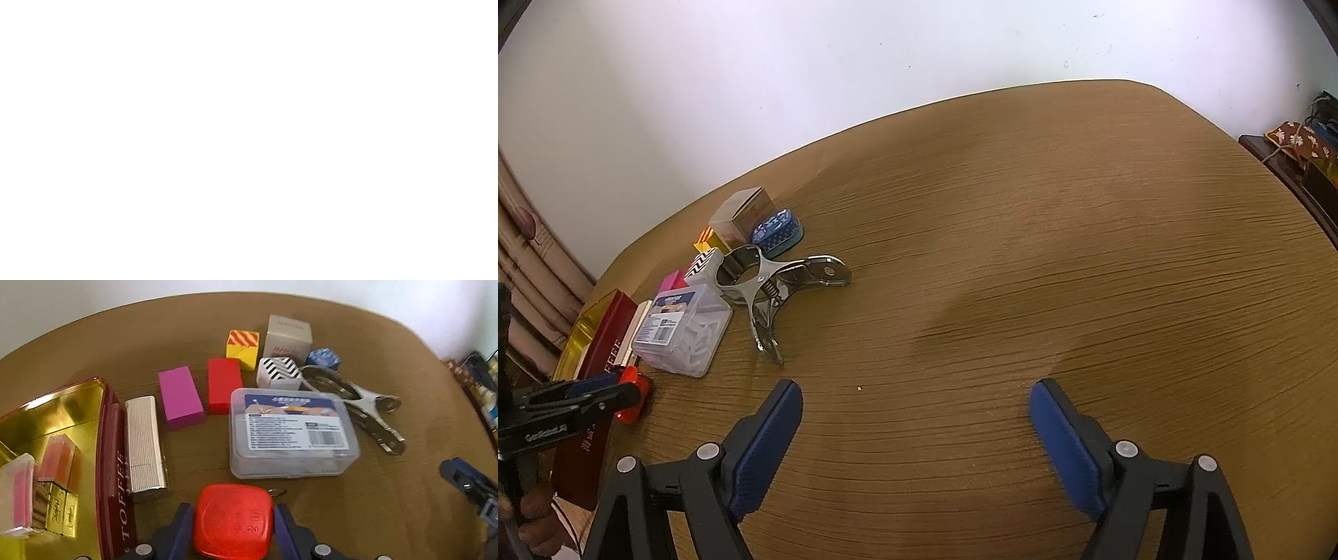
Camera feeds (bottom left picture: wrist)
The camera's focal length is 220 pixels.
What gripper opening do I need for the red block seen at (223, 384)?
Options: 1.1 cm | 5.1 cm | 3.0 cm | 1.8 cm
3.0 cm
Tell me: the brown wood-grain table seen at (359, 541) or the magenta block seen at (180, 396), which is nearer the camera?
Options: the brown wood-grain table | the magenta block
the brown wood-grain table
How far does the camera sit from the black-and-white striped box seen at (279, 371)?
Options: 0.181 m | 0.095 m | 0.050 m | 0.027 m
0.181 m
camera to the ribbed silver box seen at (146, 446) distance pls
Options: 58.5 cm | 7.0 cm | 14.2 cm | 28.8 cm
14.2 cm
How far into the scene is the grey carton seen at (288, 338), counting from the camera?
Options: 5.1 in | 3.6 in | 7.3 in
7.3 in
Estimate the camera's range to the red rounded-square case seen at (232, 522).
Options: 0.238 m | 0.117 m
0.117 m
